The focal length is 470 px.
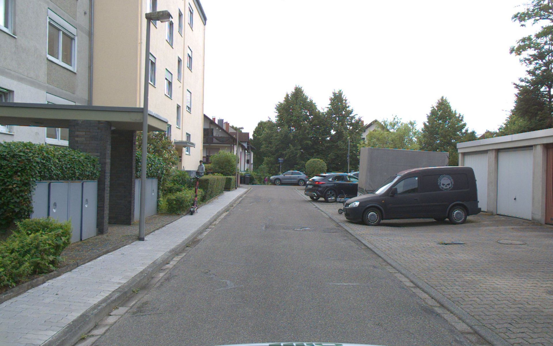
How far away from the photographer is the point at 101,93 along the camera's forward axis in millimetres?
19599

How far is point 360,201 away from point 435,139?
146 feet

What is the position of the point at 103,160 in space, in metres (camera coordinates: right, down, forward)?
(-3.69, -0.20, 9.65)

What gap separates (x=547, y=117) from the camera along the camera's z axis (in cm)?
2342

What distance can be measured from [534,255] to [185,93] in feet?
82.1

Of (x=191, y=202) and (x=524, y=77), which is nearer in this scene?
(x=191, y=202)

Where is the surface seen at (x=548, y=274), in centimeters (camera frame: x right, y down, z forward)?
(405, 151, 706)

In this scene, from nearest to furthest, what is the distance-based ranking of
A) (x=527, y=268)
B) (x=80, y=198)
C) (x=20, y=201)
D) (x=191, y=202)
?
(x=20, y=201), (x=527, y=268), (x=80, y=198), (x=191, y=202)

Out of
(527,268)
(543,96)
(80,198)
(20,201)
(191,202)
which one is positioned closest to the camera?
(20,201)

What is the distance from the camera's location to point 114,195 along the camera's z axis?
1156cm

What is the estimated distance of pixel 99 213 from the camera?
966 centimetres

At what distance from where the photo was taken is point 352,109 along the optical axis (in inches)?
2224

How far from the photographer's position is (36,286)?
5432mm

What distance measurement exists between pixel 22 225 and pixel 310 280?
407 cm

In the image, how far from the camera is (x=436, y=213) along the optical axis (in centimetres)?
1450

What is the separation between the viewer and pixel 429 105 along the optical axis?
57545mm

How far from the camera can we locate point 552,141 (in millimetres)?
13375

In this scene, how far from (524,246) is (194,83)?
91.3ft

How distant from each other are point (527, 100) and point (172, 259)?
22.5m

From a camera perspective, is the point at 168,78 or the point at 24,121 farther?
the point at 168,78

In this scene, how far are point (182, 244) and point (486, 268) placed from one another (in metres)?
5.65

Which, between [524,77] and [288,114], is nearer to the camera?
[524,77]

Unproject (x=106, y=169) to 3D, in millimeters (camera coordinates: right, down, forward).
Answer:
(-3639, -19, 9669)
